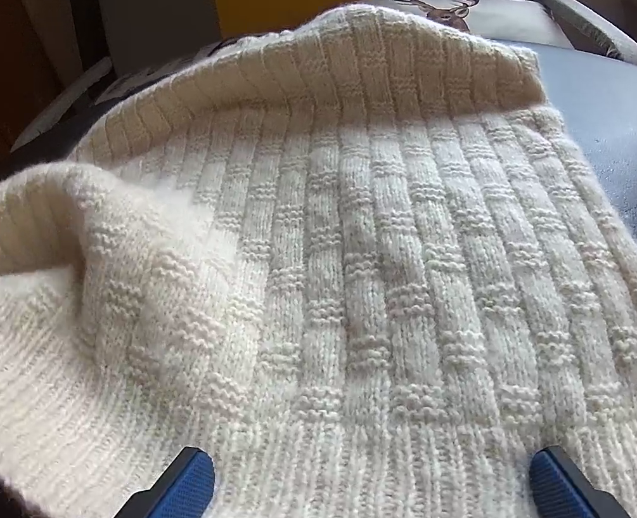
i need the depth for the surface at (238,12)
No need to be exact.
0.83 meters
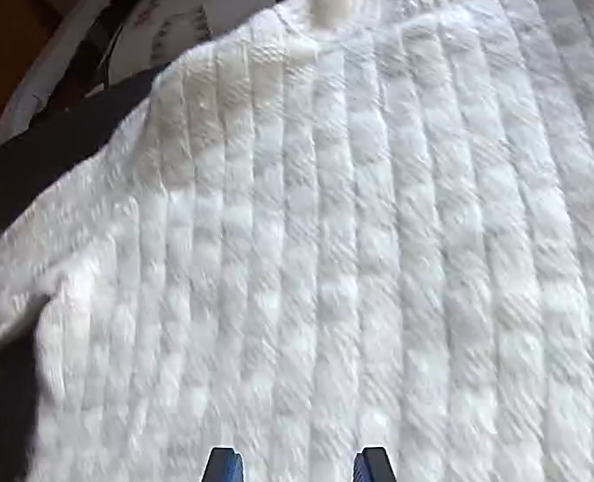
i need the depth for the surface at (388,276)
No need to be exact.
0.18 meters
